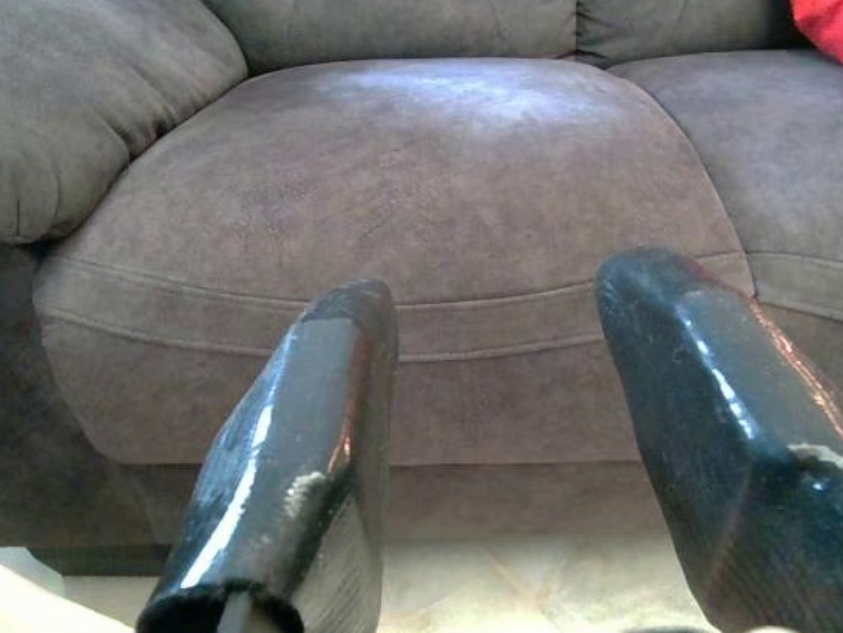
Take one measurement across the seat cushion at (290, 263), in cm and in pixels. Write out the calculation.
Actual size ≈ 48.9 cm
Edges: (43, 267), (742, 257)
Apparent size = √((742 − 43)² + (267 − 257)²) = 699 px
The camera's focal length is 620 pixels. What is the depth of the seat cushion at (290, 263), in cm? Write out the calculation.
Depth = focal length × actual size ÷ apparent size = 620 × 48.9 ÷ 699 = 43.4 cm
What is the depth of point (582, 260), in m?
0.434
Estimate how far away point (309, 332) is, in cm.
7.1
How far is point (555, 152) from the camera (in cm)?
48.6
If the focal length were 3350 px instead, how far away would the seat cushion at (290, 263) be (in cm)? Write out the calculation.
Depth = focal length × actual size ÷ apparent size = 3350 × 48.9 ÷ 699 = 234.4 cm
